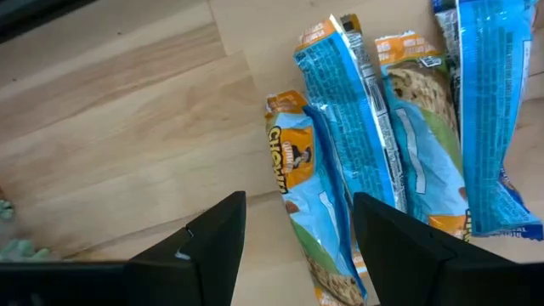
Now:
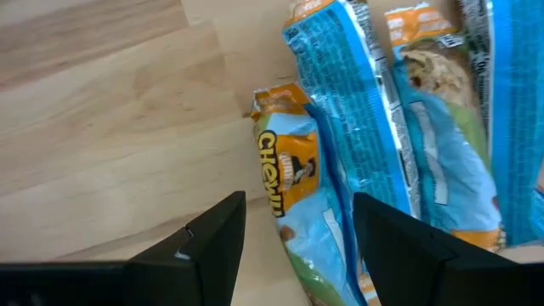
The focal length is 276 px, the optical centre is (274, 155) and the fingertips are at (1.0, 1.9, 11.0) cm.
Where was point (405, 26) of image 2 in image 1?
[392, 50]
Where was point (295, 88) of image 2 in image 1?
[296, 94]
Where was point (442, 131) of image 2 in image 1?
[419, 132]
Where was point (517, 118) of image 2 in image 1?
[481, 122]
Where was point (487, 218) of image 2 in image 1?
[455, 205]
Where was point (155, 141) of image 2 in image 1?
[199, 144]
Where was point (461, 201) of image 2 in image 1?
[434, 190]
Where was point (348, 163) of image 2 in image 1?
[344, 158]
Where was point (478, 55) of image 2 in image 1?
[456, 71]
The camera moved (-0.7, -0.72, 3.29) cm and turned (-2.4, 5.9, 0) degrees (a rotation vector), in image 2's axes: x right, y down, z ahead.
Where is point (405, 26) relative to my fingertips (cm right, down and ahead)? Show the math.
Match in image 1: (392, 50)
Lens distortion: small
With the camera's turn undone = (392, 50) rotated by (2.4, -5.9, 0) degrees = (361, 41)
Disparity in x = 361 - 405 = -44 px
Pixels from centre = 361 - 274 = 87 px
Depth = (focal length * move right - pixels from centre * move ahead) / disparity = (276 * (-0.7) - 87 * 3.29) / (-44) = (-193.2 - 286.23) / (-44) = -479.43 / (-44) = 10.9 cm
Right of the camera = (x - centre x) * depth / focal length = (405 - 274) * 10.9 / 276 = 5.2 cm
Down from the camera = (y - centre y) * depth / focal length = (26 - 155) * 10.9 / 276 = -5.1 cm
From the fingertips = (right, down, depth) - fingertips = (5.2, -5.1, 10.9) - (1.0, 1.9, 11.0) = (4.2, -7.0, -0.1) cm
Would the fingertips close on that exact spot? no
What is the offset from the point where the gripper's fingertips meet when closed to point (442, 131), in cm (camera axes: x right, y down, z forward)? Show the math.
Match in image 1: (419, 132)
Lens distortion: small
With the camera's turn undone = (419, 132) rotated by (2.4, -5.9, 0) degrees = (385, 122)
Disparity in x = 385 - 442 = -57 px
Pixels from centre = 385 - 274 = 111 px
Depth = (focal length * move right - pixels from centre * move ahead) / disparity = (276 * (-0.7) - 111 * 3.29) / (-57) = (-193.2 - 365.19) / (-57) = -558.39 / (-57) = 9.8 cm
Right of the camera = (x - centre x) * depth / focal length = (442 - 274) * 9.8 / 276 = 6.0 cm
Down from the camera = (y - centre y) * depth / focal length = (131 - 155) * 9.8 / 276 = -0.9 cm
From the fingertips = (right, down, depth) - fingertips = (6.0, -0.9, 9.8) - (1.0, 1.9, 11.0) = (5.0, -2.8, -1.2) cm
Would the fingertips close on that exact spot? no
